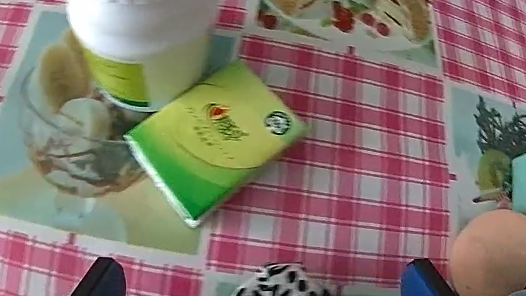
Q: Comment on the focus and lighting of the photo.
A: Slightly blurry, with fairly even, bright lighting.
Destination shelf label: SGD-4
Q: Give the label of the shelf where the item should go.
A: The item should go to the shelf labelled SGD-4.
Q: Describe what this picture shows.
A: A green and yellow packet lies beside a white tub on a pink checked tablecloth printed with food pictures, with other objects partly visible at the edges.
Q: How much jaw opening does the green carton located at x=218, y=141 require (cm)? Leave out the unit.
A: 6.3
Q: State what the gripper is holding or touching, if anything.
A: No clear grip is visible, though a black-and-white patterned object is partly in view between the dark tips at the bottom edge.
